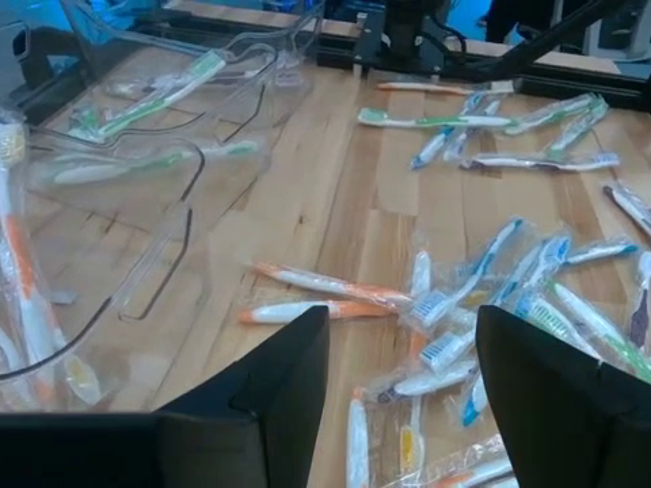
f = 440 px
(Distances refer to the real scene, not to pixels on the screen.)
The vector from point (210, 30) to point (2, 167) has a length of 0.460 m.
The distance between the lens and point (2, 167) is 0.298 m.
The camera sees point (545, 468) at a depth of 0.071 m.
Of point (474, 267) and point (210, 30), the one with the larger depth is point (210, 30).
